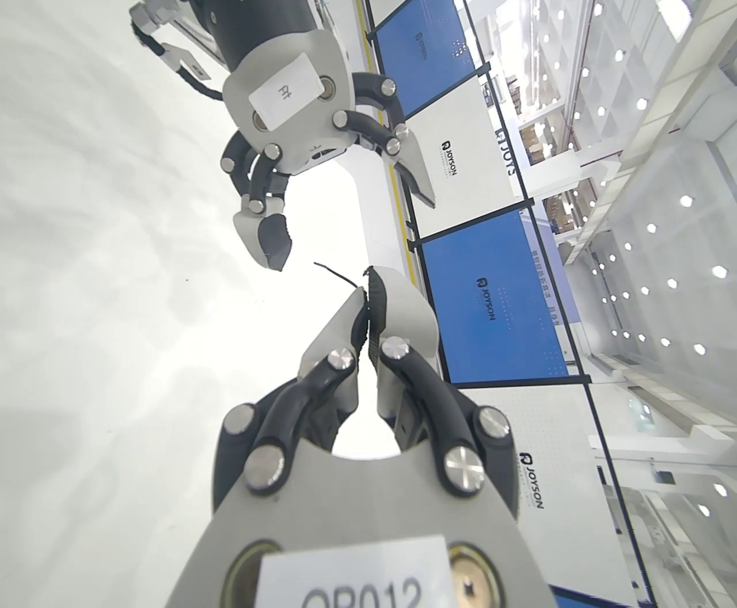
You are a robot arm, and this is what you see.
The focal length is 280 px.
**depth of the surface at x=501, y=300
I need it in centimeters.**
217.6 centimeters or so.

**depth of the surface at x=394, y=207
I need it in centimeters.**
254.8 centimeters or so.

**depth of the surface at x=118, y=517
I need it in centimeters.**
19.3 centimeters or so.

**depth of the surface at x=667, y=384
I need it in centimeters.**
597.0 centimeters or so.

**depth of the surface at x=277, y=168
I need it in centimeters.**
16.0 centimeters or so.

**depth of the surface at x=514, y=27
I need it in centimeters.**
549.1 centimeters or so.

